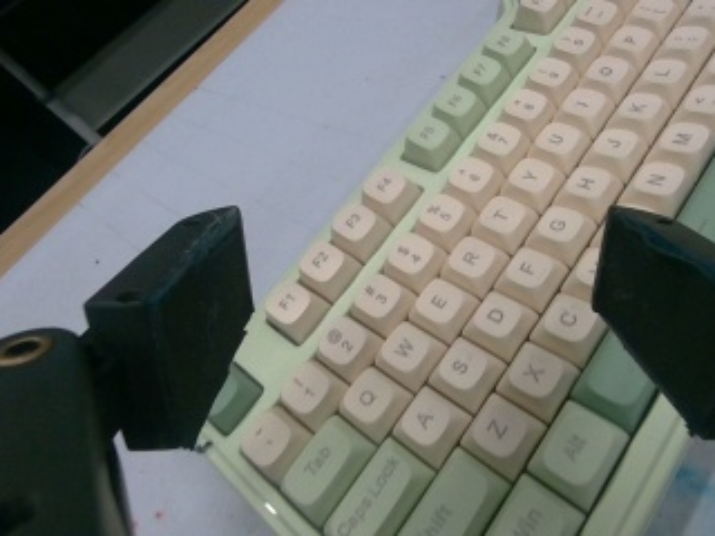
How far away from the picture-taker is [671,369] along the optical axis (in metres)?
0.078

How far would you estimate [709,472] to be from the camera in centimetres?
12.6

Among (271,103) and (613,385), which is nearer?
(613,385)

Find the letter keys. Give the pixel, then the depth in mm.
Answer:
(461, 311), 153 mm

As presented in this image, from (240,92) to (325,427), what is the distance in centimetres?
27.6

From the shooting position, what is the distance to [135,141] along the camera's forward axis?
0.402 m

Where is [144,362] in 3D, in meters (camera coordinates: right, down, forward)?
(-0.031, 0.014, 0.074)

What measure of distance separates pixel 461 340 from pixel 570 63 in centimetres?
12.4

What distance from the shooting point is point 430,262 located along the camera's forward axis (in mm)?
164

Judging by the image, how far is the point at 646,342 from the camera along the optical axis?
0.084 meters

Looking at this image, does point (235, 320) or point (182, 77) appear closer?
point (235, 320)

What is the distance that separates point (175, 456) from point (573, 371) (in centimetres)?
16.1

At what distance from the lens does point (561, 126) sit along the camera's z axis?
0.566 feet

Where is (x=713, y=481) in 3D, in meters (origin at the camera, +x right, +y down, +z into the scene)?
(0.098, 0.059, 0.125)

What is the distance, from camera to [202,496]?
19.0cm

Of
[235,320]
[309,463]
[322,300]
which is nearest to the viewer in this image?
[235,320]

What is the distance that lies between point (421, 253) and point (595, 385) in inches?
2.71

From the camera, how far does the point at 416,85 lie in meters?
0.273
